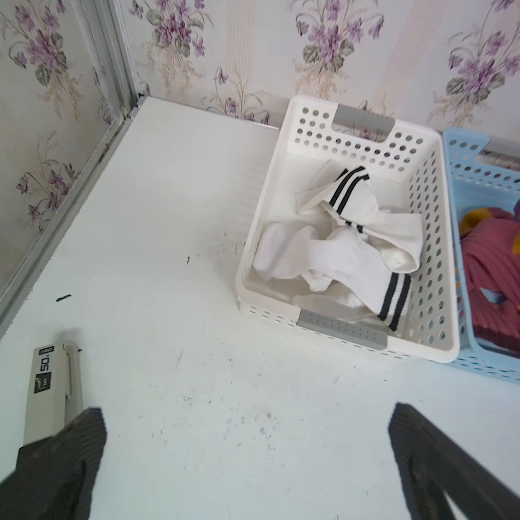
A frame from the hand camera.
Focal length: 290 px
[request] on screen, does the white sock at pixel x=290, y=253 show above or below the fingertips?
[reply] In the frame, the white sock at pixel x=290, y=253 is above the fingertips.
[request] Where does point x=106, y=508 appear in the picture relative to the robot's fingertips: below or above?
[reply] Point x=106, y=508 appears below the robot's fingertips in the picture.
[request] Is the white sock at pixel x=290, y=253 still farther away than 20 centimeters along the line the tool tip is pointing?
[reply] Yes.
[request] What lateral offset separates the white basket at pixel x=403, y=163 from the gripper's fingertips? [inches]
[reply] From here, 9.0 inches right.
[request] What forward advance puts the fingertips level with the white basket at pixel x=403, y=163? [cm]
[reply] 38.1 centimeters along the approach axis.
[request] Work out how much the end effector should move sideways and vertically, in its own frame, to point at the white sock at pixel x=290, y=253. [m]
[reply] The gripper should go 0.050 meters right and 0.068 meters down.
